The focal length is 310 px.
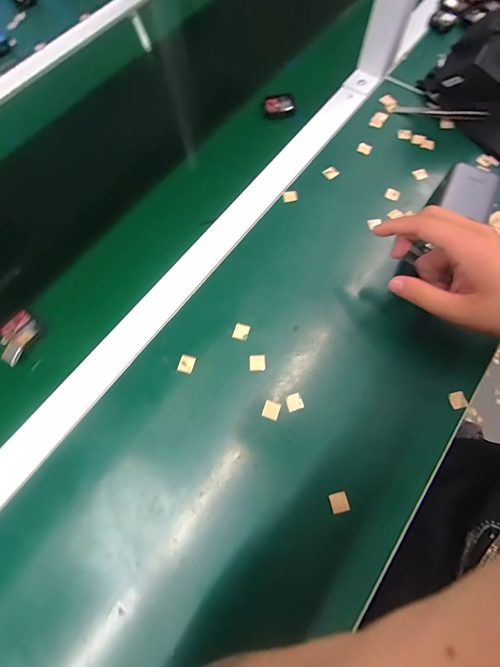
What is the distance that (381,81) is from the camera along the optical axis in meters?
0.464

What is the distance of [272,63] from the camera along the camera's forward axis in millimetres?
1235

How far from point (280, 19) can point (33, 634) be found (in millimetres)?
1578

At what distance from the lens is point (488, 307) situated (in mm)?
243

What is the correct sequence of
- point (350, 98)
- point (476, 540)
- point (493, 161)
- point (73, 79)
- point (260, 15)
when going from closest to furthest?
point (476, 540) < point (493, 161) < point (350, 98) < point (73, 79) < point (260, 15)

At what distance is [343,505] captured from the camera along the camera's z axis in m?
0.277

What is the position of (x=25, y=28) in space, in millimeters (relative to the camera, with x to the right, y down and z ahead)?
(-390, -531, 541)

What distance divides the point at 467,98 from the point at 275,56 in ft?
3.664

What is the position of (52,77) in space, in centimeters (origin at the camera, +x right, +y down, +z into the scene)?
(-39.1, -50.7, 61.6)

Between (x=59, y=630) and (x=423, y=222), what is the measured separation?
0.452 m

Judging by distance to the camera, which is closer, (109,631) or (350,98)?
(109,631)

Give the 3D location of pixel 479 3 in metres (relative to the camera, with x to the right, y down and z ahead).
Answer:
(0.383, -0.552, 0.519)

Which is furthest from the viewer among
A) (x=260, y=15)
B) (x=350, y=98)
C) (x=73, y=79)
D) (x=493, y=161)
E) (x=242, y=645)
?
(x=260, y=15)

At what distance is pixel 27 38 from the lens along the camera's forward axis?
54.2 cm

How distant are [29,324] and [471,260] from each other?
0.427 metres

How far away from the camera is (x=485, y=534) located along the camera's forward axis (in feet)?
0.768

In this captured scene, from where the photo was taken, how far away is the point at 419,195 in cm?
40.0

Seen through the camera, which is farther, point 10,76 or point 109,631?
point 10,76

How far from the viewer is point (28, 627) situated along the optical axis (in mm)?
257

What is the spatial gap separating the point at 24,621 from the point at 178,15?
95.9 cm

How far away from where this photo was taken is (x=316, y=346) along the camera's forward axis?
326 mm

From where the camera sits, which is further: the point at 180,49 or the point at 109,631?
the point at 180,49

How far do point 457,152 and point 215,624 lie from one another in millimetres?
599
